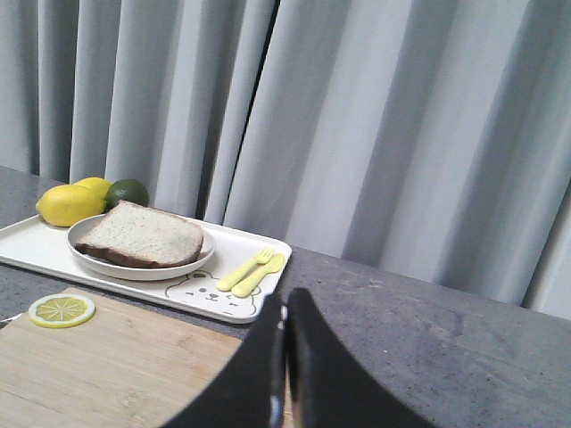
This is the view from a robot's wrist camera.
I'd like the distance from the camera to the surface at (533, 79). approximately 66.8 centimeters
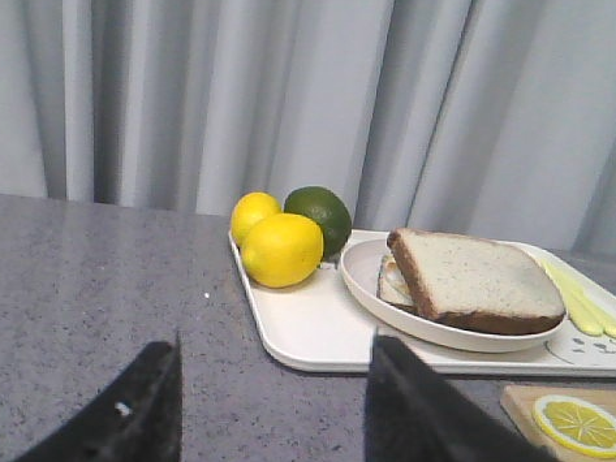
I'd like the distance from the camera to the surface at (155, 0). approximately 61.8 centimeters
